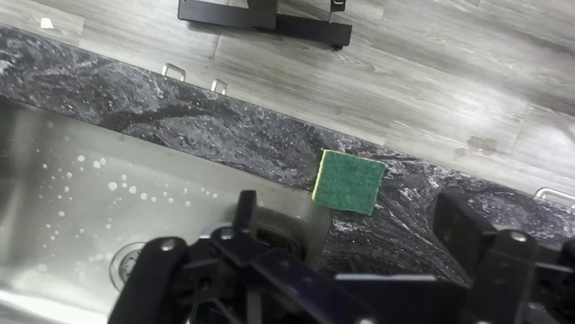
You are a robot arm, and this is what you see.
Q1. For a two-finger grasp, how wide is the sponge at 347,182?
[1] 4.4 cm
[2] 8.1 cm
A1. 2

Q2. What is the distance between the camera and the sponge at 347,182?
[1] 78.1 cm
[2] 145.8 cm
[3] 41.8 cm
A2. 3

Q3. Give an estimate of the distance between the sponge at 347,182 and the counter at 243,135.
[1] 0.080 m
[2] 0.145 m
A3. 2

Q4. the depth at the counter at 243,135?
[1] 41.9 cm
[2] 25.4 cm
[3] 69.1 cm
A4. 1

